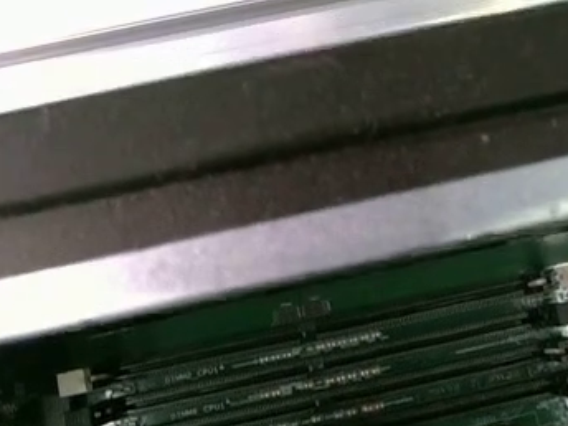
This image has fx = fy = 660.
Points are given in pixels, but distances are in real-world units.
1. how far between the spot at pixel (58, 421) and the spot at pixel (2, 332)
15.8 cm
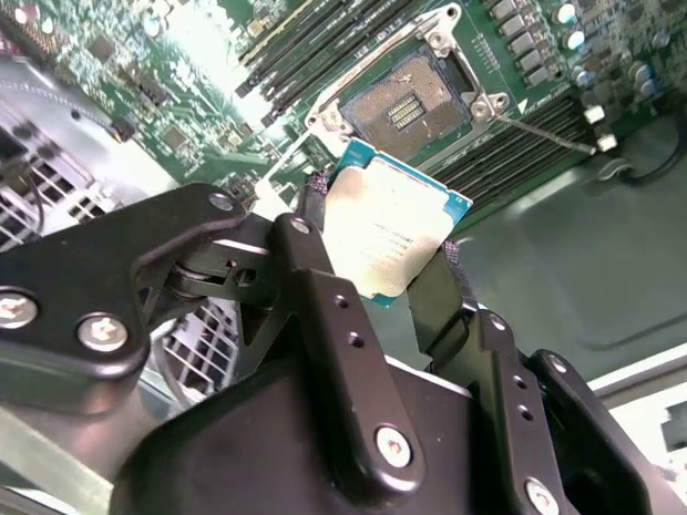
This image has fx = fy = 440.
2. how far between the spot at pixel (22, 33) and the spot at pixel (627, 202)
33.7 cm
